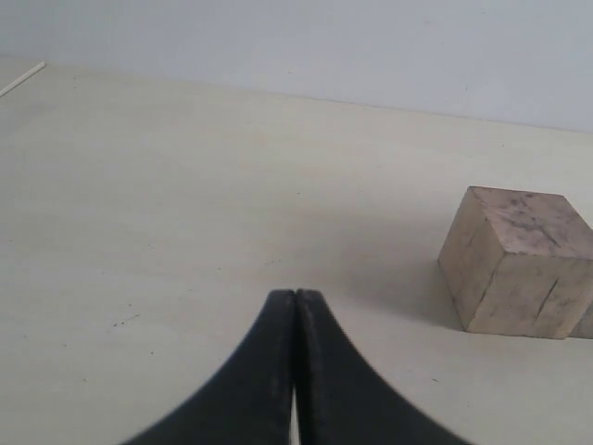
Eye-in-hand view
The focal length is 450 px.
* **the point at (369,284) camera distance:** 36 cm
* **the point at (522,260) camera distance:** 29 cm
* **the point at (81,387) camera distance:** 28 cm
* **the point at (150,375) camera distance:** 28 cm
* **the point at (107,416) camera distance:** 26 cm
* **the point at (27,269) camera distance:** 35 cm
